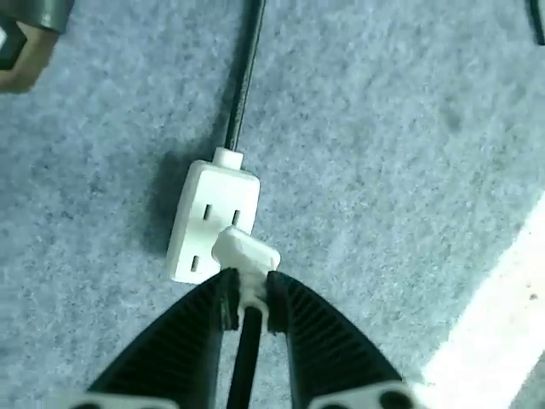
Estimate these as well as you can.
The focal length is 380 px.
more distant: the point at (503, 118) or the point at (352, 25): the point at (503, 118)
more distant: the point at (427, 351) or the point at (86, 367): the point at (427, 351)
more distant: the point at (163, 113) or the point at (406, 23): the point at (406, 23)
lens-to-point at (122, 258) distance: 16.5 cm
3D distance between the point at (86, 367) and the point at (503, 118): 24.6 cm
